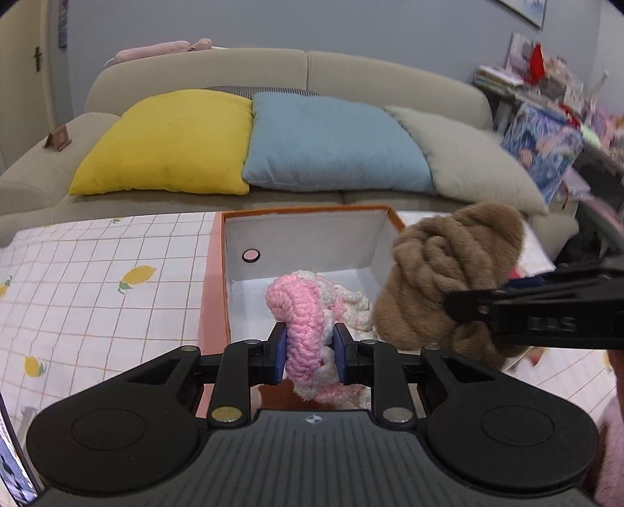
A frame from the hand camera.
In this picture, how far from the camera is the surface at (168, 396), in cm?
roughly 6.2 cm
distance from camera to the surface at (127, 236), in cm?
roughly 41.9 cm
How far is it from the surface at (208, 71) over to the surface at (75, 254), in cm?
roughly 90.7 cm
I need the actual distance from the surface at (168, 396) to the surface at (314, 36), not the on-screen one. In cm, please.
roughly 138.8 cm
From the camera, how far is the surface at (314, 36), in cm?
roughly 100.0 cm
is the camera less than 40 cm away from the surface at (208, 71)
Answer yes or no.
no
